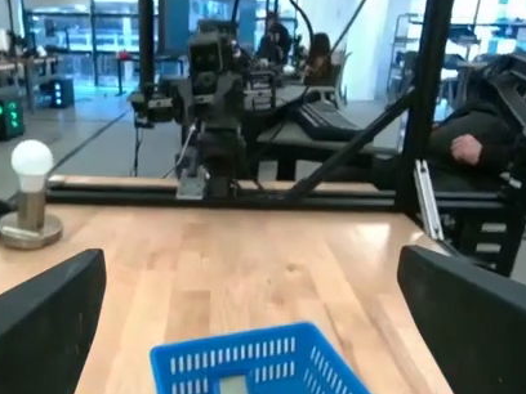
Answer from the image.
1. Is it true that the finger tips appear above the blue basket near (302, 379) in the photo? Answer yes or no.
Yes
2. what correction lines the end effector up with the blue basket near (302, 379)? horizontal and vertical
7 cm to the right and 24 cm down
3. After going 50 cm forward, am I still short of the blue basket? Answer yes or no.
No
